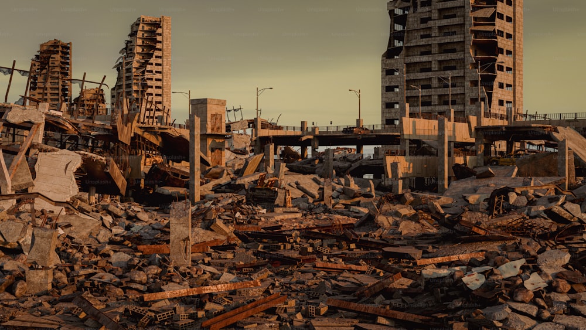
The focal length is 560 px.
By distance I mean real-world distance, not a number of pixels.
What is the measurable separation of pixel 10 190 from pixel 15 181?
81cm

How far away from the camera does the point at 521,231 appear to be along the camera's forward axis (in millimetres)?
18938

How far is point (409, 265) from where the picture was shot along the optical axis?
15586 millimetres

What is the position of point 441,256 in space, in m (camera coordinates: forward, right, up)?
(16.70, 4.43, -2.73)

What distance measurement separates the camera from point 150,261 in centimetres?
1549

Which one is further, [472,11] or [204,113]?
[472,11]

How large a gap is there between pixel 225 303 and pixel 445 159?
26.5 m

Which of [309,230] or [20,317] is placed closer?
[20,317]

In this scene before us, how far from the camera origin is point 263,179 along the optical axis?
3073 centimetres

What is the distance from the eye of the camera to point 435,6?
77.1m

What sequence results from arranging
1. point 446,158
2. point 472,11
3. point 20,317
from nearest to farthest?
point 20,317
point 446,158
point 472,11

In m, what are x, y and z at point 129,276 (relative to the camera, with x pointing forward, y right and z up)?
(13.74, -4.01, -2.73)

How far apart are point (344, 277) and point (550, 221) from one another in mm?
8617

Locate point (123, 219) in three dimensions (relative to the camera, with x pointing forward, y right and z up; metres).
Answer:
(23.45, -7.09, -2.28)

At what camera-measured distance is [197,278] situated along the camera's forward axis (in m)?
14.1

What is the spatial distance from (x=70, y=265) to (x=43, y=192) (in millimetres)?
8063

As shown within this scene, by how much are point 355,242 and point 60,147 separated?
71.6 feet

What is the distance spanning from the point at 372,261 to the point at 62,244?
31.5ft

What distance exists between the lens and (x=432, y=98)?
7694 cm

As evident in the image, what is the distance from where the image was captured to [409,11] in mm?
79500

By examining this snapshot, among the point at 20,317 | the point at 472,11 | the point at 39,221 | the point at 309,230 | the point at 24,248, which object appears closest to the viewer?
the point at 20,317

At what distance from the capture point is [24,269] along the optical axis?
1388 cm

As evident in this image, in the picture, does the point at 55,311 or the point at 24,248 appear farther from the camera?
the point at 24,248
